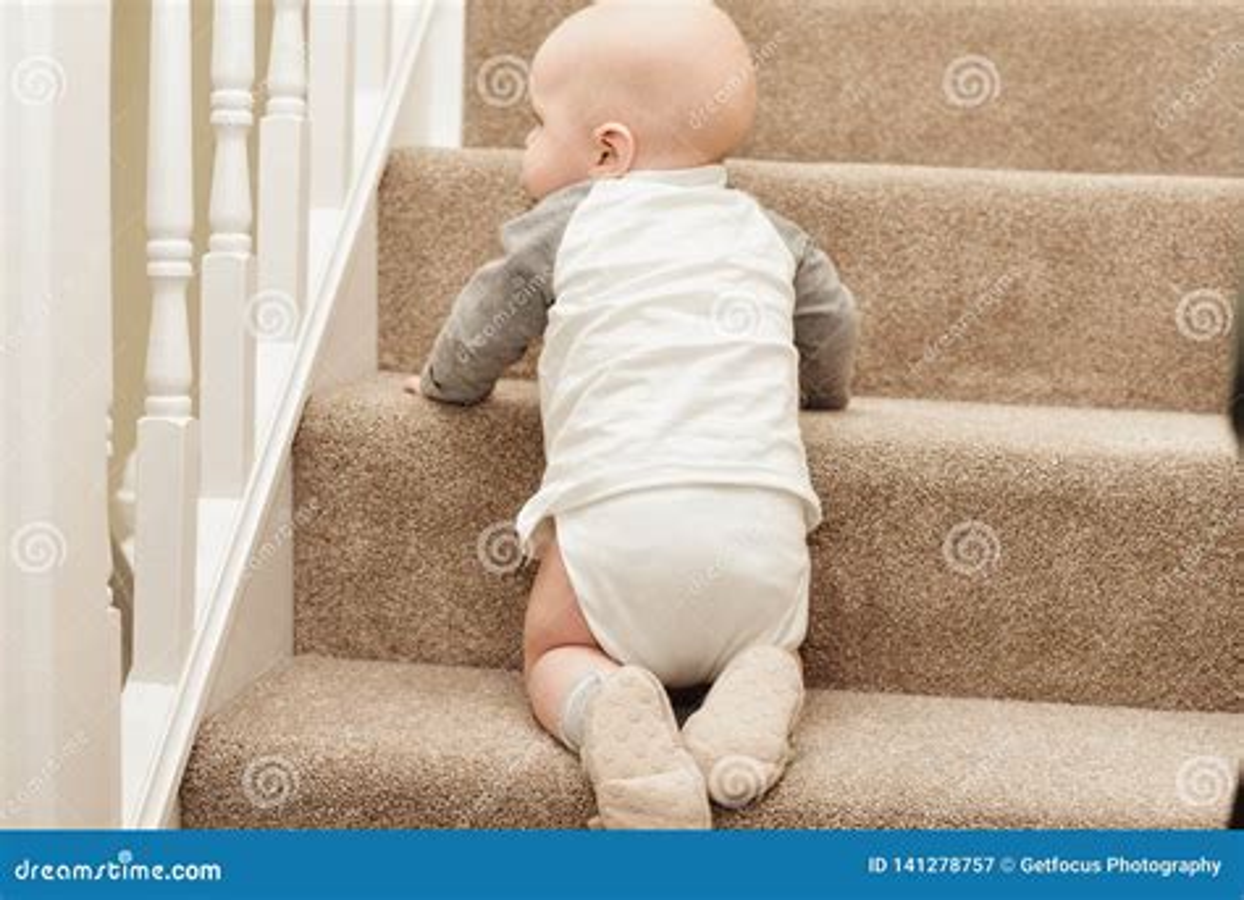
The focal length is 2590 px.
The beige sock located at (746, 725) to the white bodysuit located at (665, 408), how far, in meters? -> ~0.2 m
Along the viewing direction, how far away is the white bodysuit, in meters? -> ~1.7 m
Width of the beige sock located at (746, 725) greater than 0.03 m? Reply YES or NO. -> YES
